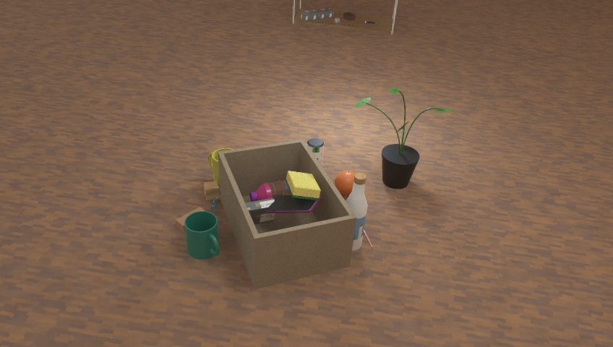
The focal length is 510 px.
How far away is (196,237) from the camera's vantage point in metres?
1.299

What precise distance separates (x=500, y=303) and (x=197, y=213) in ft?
2.651

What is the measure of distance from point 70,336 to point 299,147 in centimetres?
78.1

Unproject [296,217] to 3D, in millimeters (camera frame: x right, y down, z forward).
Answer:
(-29, 128, 1501)

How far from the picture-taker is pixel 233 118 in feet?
6.445

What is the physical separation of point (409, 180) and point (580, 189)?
58.6cm

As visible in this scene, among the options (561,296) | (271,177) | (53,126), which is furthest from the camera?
(53,126)

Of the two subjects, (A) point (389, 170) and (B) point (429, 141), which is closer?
(A) point (389, 170)

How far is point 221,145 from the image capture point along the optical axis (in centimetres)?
180.0

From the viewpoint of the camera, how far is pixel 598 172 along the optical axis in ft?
5.898

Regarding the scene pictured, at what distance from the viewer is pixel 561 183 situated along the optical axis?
1.726 metres

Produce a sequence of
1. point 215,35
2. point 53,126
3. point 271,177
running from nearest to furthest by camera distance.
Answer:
1. point 271,177
2. point 53,126
3. point 215,35

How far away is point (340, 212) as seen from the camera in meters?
1.313

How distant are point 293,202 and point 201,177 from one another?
399 millimetres

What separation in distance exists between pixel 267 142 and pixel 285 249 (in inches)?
26.69

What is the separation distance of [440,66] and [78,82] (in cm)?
165.2

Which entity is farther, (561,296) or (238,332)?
(561,296)

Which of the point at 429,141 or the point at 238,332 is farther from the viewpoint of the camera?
the point at 429,141

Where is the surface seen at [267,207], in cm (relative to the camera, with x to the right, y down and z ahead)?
(-10.9, 9.5, 141.9)

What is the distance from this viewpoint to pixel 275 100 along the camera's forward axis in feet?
6.911

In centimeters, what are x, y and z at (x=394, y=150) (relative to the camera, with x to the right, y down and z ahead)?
(28.1, -7.5, 163.8)

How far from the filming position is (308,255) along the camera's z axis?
1270 mm

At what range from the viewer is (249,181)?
1541 millimetres
